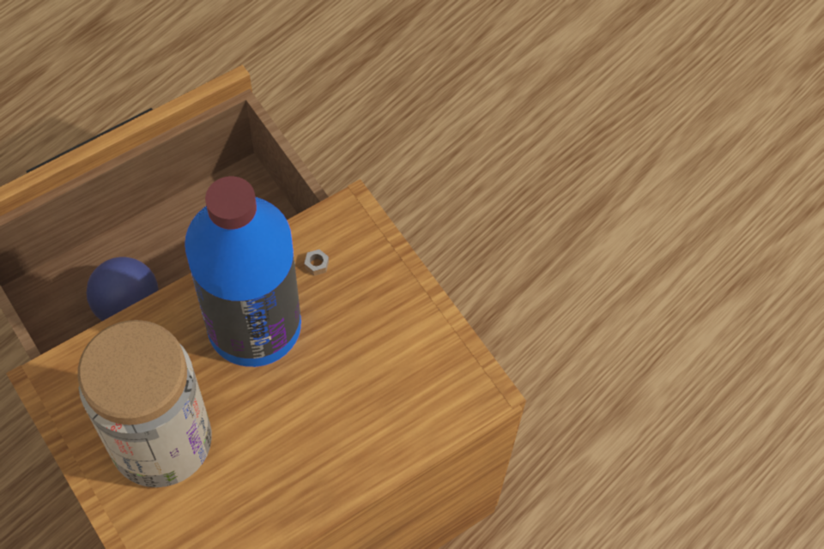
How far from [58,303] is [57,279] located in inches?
0.88

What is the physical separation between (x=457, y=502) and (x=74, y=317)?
34.6cm

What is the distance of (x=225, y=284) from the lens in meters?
0.829

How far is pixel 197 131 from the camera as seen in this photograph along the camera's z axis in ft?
3.549

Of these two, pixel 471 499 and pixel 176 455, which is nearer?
pixel 176 455

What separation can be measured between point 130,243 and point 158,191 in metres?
0.050

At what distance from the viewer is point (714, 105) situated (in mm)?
1354

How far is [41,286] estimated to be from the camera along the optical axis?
109.3cm

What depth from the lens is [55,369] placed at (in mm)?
937

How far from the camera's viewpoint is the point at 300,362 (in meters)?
0.944

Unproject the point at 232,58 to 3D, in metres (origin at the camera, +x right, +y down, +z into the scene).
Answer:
(-0.186, -0.223, 1.365)

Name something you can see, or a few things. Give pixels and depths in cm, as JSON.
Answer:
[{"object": "ball", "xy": [118, 286], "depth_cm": 103.3}, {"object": "bottle", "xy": [244, 274], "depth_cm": 82.6}]

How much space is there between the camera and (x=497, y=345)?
48.18 inches

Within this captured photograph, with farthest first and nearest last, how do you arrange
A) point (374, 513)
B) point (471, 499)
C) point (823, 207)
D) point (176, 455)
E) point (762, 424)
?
point (823, 207), point (762, 424), point (471, 499), point (374, 513), point (176, 455)

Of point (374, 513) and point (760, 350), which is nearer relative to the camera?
point (374, 513)

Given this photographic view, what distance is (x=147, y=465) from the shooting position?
85.3 centimetres

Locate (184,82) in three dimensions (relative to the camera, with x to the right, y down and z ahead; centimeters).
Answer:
(-23.3, -19.6, 135.0)

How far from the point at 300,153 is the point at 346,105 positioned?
7.4 centimetres
